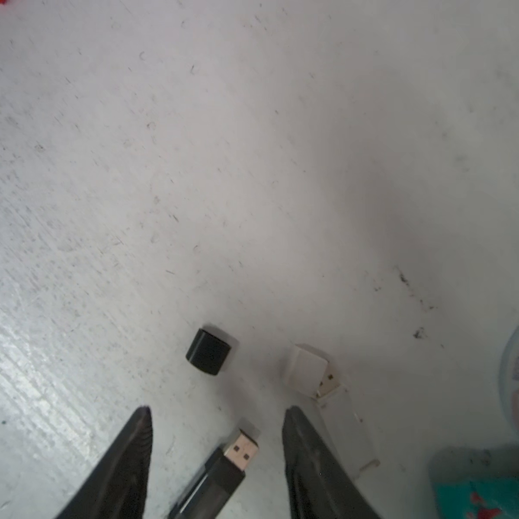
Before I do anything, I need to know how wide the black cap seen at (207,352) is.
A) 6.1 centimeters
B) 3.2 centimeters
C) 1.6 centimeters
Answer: C
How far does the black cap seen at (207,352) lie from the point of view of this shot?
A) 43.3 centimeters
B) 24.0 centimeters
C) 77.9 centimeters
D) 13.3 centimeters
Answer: D
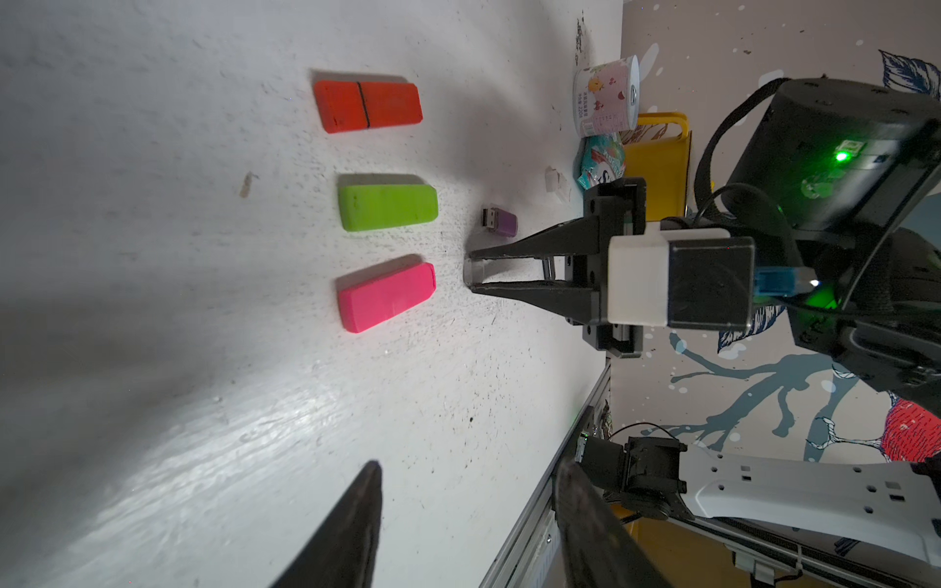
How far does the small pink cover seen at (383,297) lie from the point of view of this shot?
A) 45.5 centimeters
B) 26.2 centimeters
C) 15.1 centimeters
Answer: C
